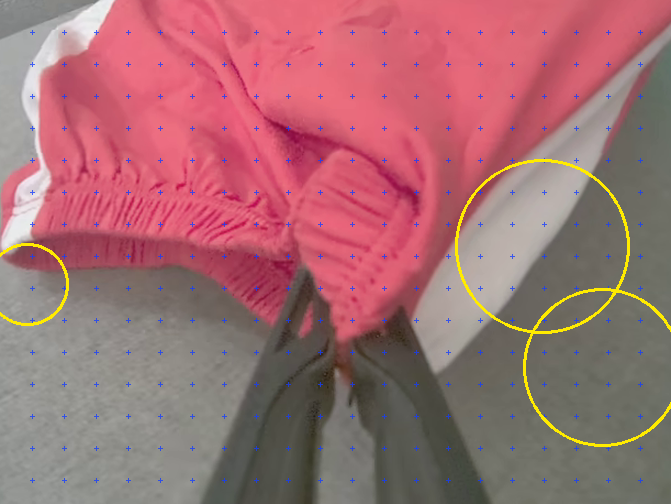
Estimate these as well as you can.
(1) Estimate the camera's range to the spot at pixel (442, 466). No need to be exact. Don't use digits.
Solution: six centimetres
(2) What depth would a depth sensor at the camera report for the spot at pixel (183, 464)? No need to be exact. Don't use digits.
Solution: seventeen centimetres
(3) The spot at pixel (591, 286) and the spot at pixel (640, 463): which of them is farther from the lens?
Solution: the spot at pixel (591, 286)
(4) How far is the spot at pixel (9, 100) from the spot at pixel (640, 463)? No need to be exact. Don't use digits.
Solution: thirty-three centimetres
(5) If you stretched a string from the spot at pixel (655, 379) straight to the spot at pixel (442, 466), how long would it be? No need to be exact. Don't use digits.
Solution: sixteen centimetres
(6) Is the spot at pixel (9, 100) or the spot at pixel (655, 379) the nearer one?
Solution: the spot at pixel (655, 379)
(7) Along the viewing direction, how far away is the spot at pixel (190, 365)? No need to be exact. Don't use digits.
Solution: nineteen centimetres
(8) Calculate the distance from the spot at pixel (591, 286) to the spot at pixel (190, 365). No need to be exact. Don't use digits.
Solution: fifteen centimetres
